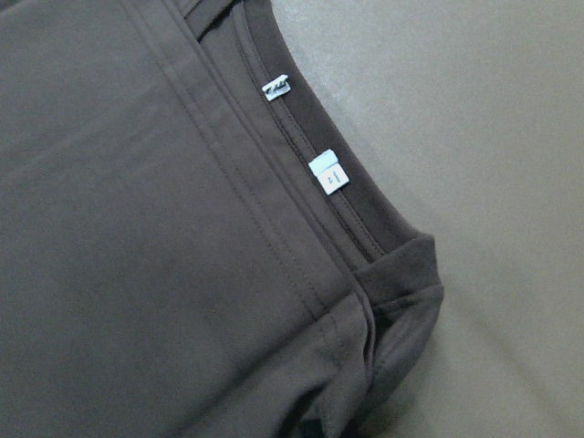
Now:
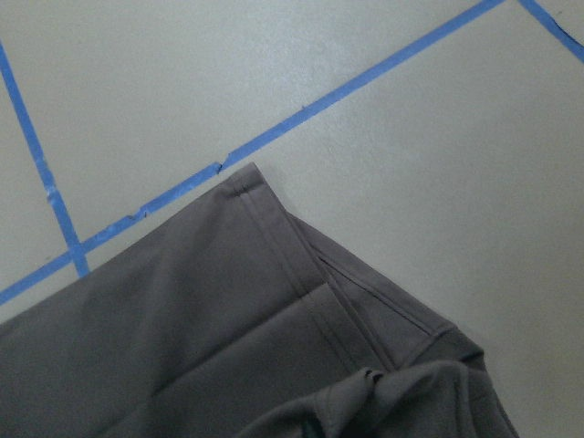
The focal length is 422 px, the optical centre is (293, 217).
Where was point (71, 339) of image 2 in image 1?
out of view
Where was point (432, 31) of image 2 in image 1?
out of view
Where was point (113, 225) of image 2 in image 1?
out of view
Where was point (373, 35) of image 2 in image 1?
out of view
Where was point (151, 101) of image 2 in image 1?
out of view
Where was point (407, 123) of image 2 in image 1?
out of view
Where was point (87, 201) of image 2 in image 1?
out of view
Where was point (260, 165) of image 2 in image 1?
out of view
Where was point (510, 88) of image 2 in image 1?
out of view
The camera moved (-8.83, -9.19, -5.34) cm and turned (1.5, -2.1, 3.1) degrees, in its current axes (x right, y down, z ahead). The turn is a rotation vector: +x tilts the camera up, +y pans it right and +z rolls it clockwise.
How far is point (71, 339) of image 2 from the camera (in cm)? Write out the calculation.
In image 1: out of view, so can't triangulate
Depth ≈ 29.8 cm
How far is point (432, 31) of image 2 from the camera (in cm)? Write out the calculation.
In image 1: out of view, so can't triangulate
Depth ≈ 32.9 cm
